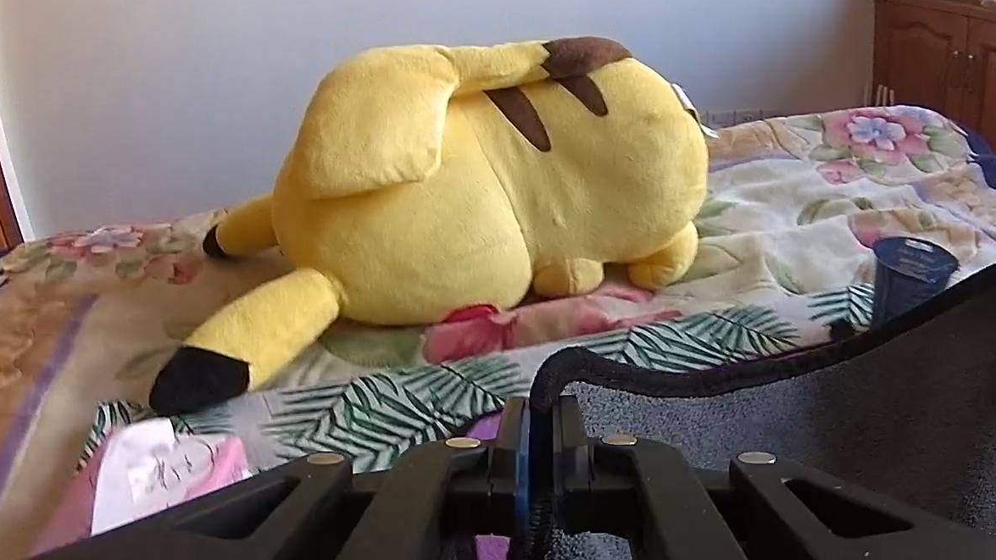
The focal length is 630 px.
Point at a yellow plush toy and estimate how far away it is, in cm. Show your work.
Pixel: (505, 205)
Opposite edges: (369, 49), (442, 321)
Size in the image = √((442 - 369)² + (321 - 49)²) = 282 px
Real size ≈ 22.3 cm
Depth = focal length · real size / size in the image = 630 · 22.3 / 282 = 49.8 cm
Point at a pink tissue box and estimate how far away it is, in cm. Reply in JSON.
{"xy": [158, 467], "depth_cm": 24.1}
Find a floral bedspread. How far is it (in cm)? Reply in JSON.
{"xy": [836, 205], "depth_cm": 67.2}
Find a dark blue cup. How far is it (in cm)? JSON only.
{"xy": [914, 272], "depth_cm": 37.2}
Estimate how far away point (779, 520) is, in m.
0.074
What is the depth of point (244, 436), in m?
0.346
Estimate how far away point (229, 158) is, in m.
1.372
